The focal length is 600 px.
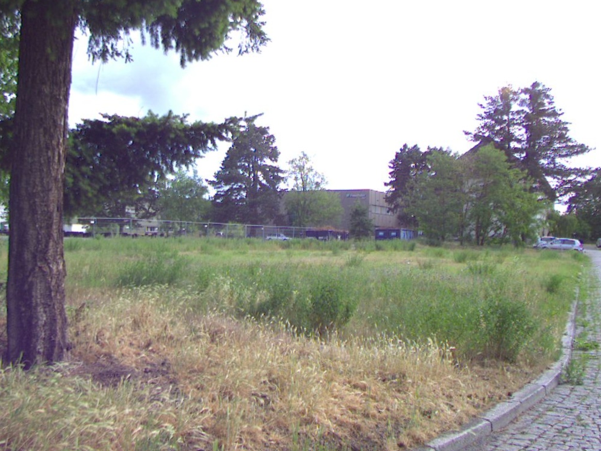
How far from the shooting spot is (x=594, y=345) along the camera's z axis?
9749 millimetres

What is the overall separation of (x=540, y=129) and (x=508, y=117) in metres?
4.10

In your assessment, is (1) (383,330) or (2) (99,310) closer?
(2) (99,310)

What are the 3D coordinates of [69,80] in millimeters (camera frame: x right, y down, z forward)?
(-1795, -1094, 4471)

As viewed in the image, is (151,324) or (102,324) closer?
(102,324)

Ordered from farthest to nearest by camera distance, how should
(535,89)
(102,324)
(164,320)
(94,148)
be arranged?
(535,89)
(164,320)
(102,324)
(94,148)

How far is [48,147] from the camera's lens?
14.2 ft

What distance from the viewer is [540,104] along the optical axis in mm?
81607

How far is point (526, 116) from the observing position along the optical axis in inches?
3141

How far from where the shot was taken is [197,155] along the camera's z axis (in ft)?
17.9

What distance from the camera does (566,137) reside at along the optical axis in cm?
8090

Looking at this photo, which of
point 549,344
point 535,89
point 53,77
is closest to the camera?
point 53,77

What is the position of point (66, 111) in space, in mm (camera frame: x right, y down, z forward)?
(-1807, -855, 4430)

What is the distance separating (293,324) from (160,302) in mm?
1979

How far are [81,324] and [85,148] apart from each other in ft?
5.73

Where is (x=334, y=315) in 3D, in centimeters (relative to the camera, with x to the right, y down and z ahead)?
(47, 126, 895)

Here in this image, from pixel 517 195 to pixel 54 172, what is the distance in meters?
62.9

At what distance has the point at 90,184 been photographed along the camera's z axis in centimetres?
485

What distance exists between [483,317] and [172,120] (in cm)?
466

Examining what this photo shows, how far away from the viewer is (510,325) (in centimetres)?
759

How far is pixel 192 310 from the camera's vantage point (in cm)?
889

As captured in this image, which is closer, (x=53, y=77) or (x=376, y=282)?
(x=53, y=77)

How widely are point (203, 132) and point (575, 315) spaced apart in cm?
969
